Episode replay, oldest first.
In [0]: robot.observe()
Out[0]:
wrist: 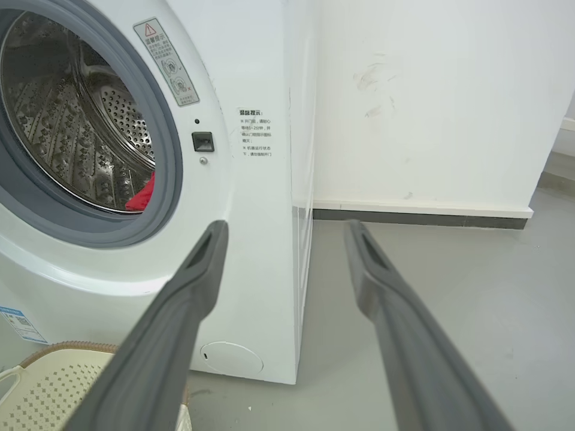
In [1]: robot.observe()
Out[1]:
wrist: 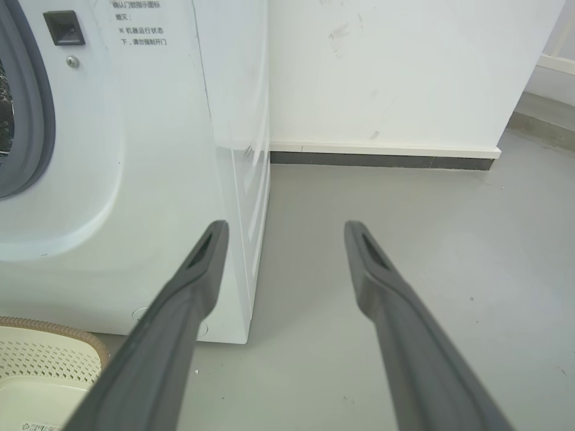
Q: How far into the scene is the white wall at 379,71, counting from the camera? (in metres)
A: 0.754 m
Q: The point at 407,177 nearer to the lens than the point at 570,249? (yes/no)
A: No
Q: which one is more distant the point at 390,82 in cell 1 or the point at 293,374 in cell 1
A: The point at 390,82 in cell 1
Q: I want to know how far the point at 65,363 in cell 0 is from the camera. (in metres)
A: 0.494 m
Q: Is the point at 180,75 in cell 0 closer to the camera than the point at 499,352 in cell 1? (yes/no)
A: Yes
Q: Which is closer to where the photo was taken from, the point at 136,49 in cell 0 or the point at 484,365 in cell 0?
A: The point at 136,49 in cell 0
